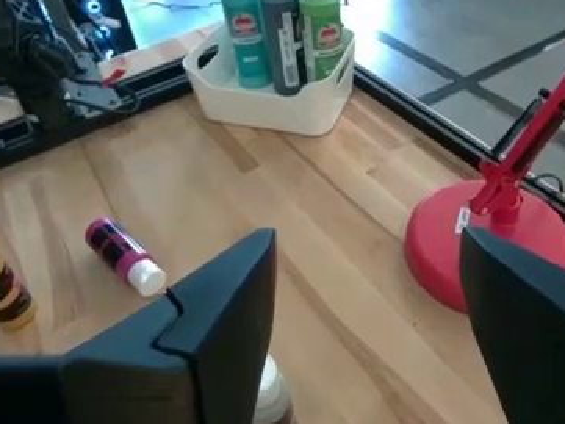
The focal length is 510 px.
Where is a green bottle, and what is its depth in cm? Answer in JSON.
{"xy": [321, 0], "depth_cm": 59.5}
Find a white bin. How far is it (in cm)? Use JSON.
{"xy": [304, 114], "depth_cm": 60.5}
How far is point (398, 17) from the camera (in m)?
2.72
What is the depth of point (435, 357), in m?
0.40
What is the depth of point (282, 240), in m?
0.50
